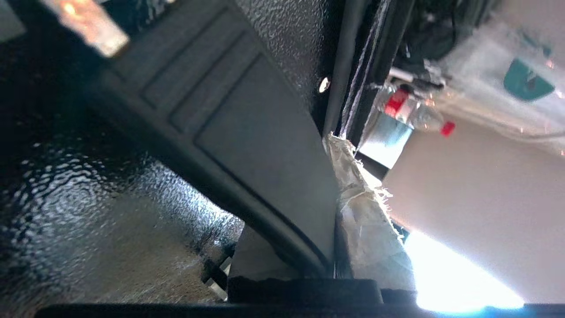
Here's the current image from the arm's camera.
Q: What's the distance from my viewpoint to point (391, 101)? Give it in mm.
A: approx. 600 mm
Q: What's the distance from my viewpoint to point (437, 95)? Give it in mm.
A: approx. 506 mm
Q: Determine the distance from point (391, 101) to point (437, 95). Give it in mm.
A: approx. 106 mm
